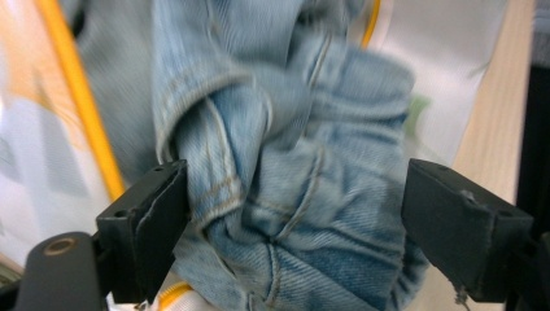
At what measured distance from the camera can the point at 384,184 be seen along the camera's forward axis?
0.321 feet

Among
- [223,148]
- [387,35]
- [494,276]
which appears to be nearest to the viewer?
[494,276]

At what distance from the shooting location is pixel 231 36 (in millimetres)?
97

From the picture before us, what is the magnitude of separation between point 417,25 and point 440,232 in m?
0.18

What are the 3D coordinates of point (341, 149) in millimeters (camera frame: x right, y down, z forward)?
(24, -2, 102)

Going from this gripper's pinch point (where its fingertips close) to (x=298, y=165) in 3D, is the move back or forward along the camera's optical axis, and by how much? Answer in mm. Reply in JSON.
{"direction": "back", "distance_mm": 21}

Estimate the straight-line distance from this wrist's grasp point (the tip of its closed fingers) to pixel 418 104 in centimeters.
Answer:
11.1

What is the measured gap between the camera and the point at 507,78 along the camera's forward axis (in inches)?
6.99

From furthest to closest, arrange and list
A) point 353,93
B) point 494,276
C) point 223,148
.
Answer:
point 353,93 → point 223,148 → point 494,276

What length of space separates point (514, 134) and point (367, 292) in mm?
143

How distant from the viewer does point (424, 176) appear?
8.3 cm

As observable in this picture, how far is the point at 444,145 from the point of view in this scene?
165mm

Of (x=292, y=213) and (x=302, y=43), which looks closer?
(x=292, y=213)

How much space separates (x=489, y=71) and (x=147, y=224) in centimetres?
21.6

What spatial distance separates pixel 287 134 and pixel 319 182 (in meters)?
0.02

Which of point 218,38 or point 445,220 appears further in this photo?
point 218,38

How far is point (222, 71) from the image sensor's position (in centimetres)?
8.9

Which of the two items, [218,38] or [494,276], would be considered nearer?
[494,276]

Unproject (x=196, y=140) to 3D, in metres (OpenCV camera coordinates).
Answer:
(-0.025, -0.005, 0.090)

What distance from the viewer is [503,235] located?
6.0 centimetres

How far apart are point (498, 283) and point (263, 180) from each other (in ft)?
0.21

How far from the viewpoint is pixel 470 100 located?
17.4 centimetres

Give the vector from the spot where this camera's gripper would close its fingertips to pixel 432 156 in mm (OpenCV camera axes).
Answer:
(82, -7, 50)

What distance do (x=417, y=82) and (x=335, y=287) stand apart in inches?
5.94

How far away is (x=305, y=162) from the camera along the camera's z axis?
0.304 ft

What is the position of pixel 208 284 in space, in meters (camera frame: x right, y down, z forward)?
(-0.023, 0.045, 0.098)

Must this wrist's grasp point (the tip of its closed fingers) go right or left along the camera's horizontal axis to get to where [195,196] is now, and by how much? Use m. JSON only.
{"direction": "left", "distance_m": 0.035}
